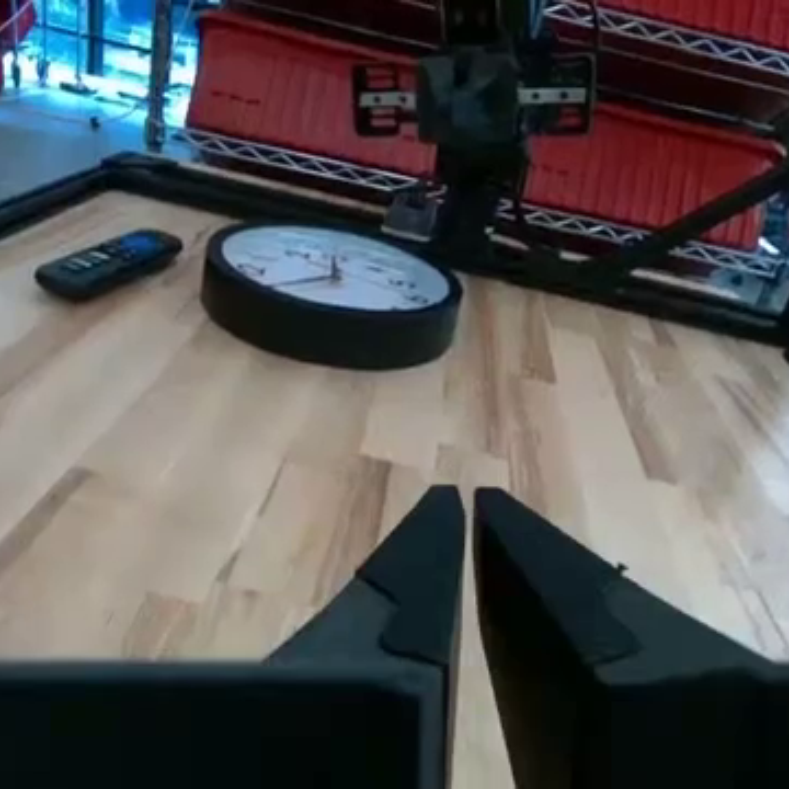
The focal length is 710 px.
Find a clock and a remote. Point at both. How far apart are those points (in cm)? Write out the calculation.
Clock: pixel (316, 292), depth ≈ 57.3 cm
Remote: pixel (130, 255), depth ≈ 59.9 cm
Offset across the image ≈ 16.5 cm
Depth offset = 59.9 - 57.3 = 2.6 cm
Distance = √(offset across the image² + depth offset²) = √(16.5² + 2.6²) = 16.7 cm
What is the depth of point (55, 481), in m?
0.354
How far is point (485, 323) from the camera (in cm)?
69.7
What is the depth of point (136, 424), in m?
0.417
